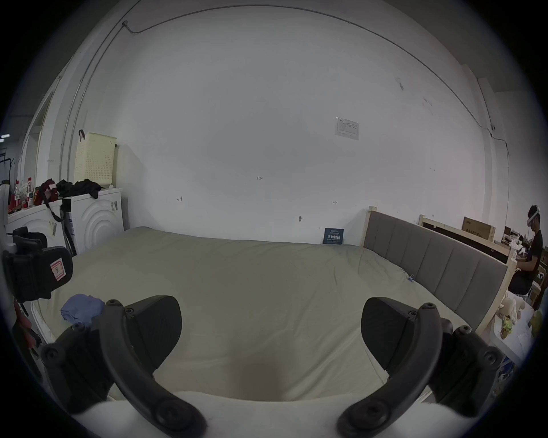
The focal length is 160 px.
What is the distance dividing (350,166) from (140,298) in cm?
153.0

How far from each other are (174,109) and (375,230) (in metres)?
1.895

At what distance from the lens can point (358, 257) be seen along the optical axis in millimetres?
974

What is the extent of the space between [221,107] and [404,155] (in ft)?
5.572

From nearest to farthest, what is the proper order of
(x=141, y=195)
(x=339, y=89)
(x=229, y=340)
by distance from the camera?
(x=229, y=340) < (x=339, y=89) < (x=141, y=195)

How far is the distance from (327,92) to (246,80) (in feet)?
2.188

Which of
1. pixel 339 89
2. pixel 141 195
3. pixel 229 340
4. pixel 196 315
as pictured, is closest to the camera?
pixel 229 340

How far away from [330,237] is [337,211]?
228mm

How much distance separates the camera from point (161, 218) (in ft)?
3.837

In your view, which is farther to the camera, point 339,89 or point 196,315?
point 339,89

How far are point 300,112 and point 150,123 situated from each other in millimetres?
1287

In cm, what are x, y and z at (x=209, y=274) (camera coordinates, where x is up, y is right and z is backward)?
(-24.9, -29.1, -67.2)

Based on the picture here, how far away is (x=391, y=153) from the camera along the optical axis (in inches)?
45.96

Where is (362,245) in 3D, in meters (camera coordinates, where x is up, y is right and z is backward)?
(-0.224, 0.762, -1.260)

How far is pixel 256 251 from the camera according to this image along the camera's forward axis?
99.1 centimetres

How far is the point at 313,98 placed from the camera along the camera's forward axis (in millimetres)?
1042

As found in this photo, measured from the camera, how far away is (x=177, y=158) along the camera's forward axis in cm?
108.3

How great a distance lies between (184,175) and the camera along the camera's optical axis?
3.662ft

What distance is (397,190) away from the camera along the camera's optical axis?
125.0cm

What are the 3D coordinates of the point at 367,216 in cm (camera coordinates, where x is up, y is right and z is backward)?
(2.5, 78.7, -122.0)

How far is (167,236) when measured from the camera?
101.4 cm

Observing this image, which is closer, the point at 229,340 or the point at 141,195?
the point at 229,340
